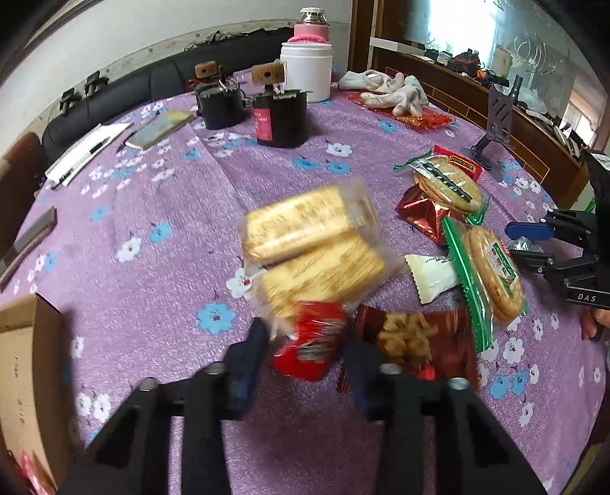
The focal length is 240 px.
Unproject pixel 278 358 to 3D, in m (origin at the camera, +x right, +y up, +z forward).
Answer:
(-0.010, -0.042, 0.097)

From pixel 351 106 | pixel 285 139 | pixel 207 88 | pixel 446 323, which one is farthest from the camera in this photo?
pixel 351 106

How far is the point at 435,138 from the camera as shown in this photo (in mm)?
264

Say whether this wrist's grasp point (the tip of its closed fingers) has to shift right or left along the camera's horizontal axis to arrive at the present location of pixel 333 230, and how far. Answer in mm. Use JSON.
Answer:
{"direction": "right", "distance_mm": 19}

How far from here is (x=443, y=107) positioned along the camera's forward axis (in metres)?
0.706

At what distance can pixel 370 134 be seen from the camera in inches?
9.68

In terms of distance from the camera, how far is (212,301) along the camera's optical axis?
0.136m

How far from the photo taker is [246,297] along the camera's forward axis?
13.8 cm

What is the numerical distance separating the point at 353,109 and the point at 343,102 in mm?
37

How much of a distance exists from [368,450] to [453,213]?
0.166 meters

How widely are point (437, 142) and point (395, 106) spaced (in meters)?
0.096

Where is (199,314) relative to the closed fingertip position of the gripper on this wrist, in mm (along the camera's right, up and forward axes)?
(-61, 3, 0)

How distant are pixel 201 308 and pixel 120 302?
70mm

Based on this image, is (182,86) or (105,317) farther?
(182,86)

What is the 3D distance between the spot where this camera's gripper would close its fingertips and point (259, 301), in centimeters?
2.7

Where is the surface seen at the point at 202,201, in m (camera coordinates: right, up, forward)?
(-0.084, 0.052, 0.182)

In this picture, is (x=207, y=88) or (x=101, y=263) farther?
(x=207, y=88)

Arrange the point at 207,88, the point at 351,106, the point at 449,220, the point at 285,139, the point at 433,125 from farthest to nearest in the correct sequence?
the point at 351,106
the point at 433,125
the point at 207,88
the point at 285,139
the point at 449,220

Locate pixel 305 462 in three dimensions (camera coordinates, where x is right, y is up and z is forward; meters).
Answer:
(0.002, -0.102, 0.087)

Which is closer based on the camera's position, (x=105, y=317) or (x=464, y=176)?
(x=105, y=317)

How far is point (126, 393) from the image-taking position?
0.097m

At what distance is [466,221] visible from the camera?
15.4 centimetres

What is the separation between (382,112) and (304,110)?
0.165 metres

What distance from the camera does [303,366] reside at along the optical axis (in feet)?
0.324

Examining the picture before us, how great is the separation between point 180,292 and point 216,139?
7.98 inches

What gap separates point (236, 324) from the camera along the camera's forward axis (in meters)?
0.128

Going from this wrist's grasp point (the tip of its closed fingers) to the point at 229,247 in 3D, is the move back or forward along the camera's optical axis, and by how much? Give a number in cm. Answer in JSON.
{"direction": "forward", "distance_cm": 2.7}
